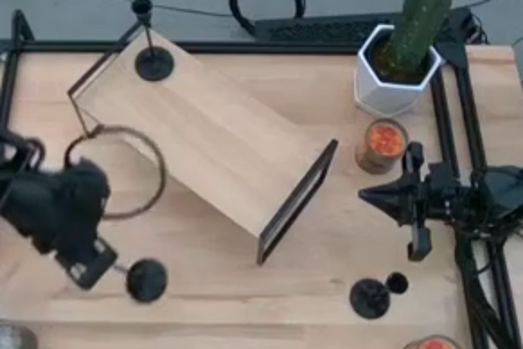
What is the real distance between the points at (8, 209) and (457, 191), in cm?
63.3
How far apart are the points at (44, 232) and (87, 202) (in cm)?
10.1
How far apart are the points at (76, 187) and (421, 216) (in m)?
0.53
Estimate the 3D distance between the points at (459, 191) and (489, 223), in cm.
6.8
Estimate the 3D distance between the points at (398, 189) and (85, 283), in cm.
49.4
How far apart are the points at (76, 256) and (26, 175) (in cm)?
12.6
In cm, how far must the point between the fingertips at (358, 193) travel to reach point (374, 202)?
2.7
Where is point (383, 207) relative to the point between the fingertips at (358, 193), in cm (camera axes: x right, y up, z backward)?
3.8, -2.2, 0.3
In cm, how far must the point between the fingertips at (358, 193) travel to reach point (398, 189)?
5.9
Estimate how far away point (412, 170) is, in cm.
89.9
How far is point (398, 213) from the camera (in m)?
0.88
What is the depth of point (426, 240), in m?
0.81
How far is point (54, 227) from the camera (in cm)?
54.9
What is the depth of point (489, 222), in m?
0.85
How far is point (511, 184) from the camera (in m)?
0.78
